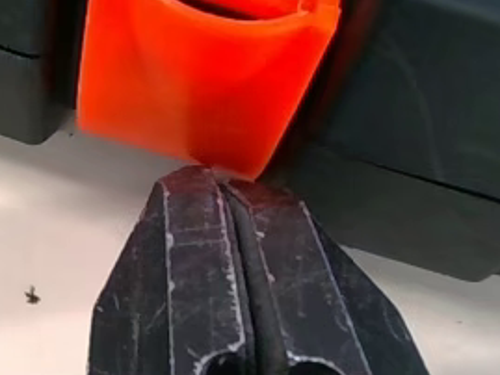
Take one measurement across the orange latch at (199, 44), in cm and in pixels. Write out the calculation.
Physical span: about 2.5 cm
Edges: (85, 9), (313, 80)
Apparent span = sqrt((313 - 85)^2 + (80 - 9)^2) = 239 px
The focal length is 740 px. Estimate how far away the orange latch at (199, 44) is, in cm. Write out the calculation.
Distance = focal length * physical span / apparent span = 740 * 2.5 / 239 = 7.7 cm
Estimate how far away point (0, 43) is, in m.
0.090
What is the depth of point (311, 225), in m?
0.079
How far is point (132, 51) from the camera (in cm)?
8.1
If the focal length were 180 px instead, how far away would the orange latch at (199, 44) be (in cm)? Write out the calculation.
Distance = focal length * physical span / apparent span = 180 * 2.5 / 239 = 1.9 cm
